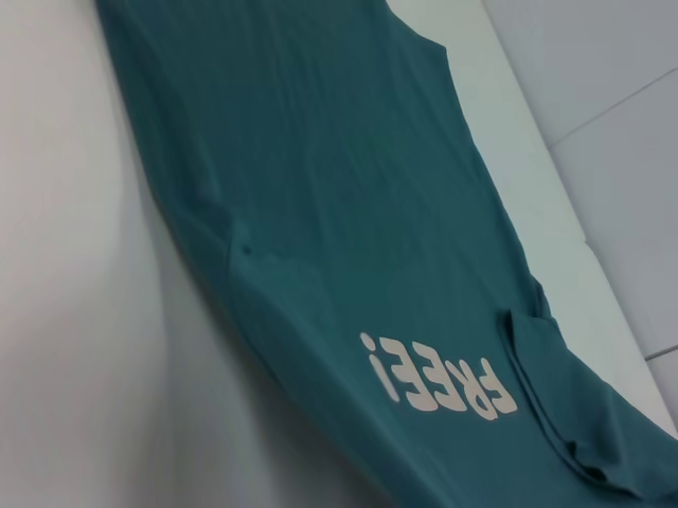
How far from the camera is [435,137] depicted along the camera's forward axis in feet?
2.264

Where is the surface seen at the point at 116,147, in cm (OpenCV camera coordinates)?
(-10.9, -5.6, 32.9)

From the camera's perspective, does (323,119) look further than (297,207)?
Yes

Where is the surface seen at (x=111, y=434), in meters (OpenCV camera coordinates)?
(-0.085, 0.069, 0.253)

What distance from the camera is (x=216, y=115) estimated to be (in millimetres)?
400

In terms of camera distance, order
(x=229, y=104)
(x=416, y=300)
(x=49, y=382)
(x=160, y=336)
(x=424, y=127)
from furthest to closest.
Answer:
1. (x=424, y=127)
2. (x=416, y=300)
3. (x=229, y=104)
4. (x=160, y=336)
5. (x=49, y=382)

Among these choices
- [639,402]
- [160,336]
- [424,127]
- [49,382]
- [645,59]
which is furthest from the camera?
[645,59]

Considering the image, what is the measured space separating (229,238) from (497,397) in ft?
0.881

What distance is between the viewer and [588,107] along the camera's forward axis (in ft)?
3.512

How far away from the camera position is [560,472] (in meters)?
0.519

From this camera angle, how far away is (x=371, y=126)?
22.62 inches

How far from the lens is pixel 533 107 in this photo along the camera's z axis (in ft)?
3.743

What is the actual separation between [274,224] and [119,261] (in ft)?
0.383

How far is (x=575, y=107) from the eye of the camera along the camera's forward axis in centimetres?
108.7

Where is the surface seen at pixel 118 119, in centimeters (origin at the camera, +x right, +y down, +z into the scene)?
(-11.2, -7.3, 34.0)

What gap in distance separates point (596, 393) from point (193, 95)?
1.458ft

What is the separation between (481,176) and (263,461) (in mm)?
507

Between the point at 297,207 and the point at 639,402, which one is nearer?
the point at 297,207

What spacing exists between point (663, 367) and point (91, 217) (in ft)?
2.829

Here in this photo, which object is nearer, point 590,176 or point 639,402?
point 639,402

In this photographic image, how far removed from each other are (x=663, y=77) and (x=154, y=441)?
0.998 meters

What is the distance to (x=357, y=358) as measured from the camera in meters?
0.387

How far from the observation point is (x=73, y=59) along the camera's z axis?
335 millimetres
